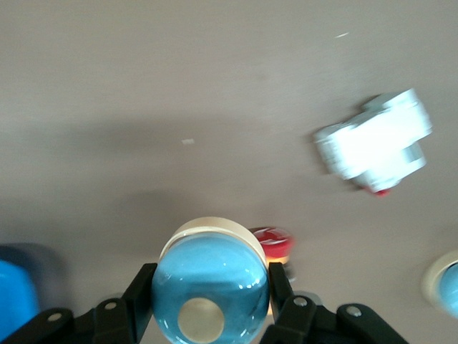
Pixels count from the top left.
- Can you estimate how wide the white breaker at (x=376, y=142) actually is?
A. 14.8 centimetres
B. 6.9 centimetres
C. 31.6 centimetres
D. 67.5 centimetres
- B
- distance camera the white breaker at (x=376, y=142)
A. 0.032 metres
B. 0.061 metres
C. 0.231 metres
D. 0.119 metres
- C
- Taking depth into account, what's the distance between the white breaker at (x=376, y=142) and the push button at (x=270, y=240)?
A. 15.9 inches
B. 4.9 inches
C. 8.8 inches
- B
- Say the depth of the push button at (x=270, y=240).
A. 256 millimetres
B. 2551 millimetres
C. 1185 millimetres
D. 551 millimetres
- A
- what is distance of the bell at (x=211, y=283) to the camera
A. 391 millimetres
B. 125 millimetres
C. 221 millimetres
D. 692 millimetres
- B
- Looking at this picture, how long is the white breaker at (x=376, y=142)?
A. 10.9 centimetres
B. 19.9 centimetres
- A
